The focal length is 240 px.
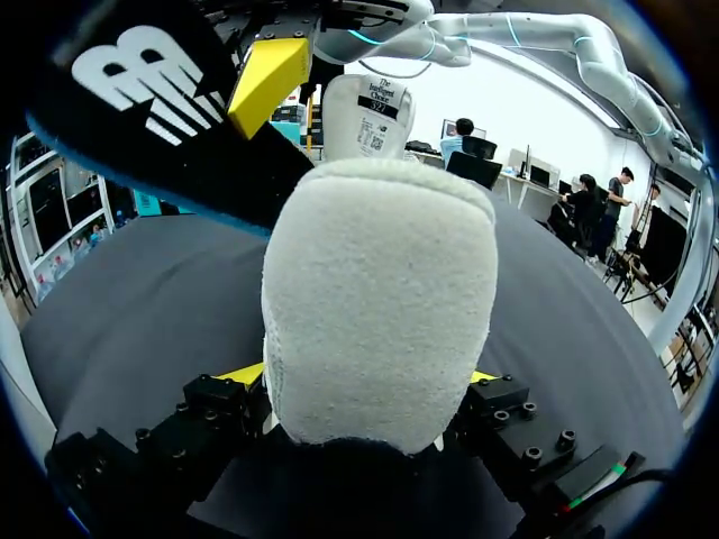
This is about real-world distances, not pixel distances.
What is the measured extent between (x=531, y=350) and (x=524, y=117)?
384.6 cm

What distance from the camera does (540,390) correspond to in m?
0.116

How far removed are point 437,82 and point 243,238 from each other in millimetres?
3292

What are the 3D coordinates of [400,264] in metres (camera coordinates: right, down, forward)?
(0.009, -0.002, 0.049)

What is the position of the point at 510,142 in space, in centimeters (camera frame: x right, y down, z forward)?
(218.4, -190.0, 247.3)

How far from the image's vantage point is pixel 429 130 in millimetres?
2562

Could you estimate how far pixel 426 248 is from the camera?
0.048 m

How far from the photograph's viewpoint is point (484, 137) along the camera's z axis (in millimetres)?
2435

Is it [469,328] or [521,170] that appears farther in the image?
[521,170]

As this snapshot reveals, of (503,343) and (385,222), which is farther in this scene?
(503,343)

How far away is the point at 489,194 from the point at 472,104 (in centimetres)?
278.4

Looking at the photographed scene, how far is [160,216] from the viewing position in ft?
1.149

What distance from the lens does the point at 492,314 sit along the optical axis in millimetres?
184

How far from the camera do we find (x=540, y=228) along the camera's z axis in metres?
0.438

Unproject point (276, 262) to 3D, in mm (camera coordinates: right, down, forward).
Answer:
(-18, -3, 52)

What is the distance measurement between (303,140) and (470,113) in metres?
2.190

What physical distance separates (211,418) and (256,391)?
2.4 cm

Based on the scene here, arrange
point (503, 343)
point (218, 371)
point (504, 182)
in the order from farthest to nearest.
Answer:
point (504, 182) → point (503, 343) → point (218, 371)

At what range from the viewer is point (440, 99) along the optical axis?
2.293 metres

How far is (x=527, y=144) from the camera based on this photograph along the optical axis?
243.3 cm

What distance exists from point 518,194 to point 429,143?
1.386 metres

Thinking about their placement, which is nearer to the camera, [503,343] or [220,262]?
[503,343]

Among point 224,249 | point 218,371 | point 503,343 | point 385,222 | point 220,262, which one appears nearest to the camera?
point 385,222
